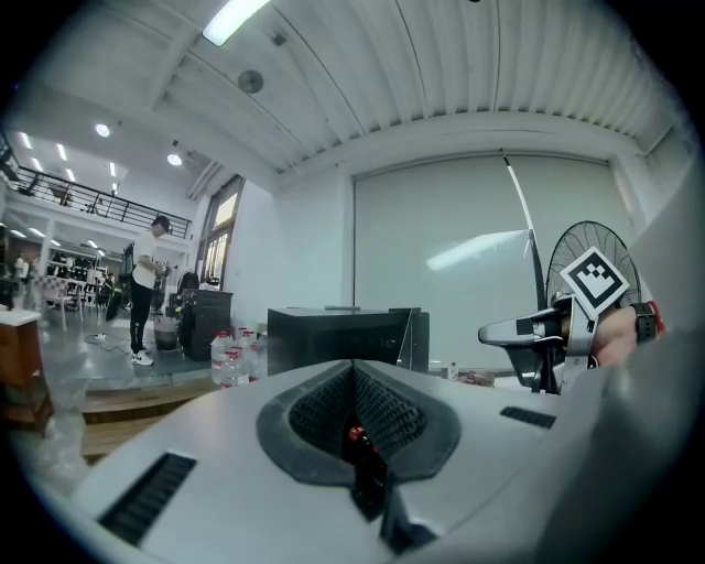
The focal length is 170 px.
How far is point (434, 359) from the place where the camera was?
137.9 centimetres

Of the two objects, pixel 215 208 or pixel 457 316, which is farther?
pixel 215 208

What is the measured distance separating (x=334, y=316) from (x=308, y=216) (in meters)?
1.96

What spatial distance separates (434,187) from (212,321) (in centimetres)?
318.0

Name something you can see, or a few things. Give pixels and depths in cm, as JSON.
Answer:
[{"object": "fridge", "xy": [332, 336], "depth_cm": 38.7}]

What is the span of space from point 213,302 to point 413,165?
3.11 m

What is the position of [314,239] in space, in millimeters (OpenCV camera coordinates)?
(-458, -475, 1950)

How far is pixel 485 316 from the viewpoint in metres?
1.24

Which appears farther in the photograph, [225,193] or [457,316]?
[225,193]

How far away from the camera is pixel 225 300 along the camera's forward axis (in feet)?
6.61

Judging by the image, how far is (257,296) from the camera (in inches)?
91.59

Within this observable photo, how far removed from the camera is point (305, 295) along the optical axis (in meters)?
1.89

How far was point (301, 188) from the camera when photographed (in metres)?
2.23

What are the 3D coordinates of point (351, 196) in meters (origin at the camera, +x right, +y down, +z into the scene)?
(-0.008, -1.068, 2.029)

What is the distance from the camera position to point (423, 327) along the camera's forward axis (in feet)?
1.72

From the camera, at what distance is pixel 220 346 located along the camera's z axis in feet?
4.48

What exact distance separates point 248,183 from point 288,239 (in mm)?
2398

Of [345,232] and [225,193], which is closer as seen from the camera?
[345,232]
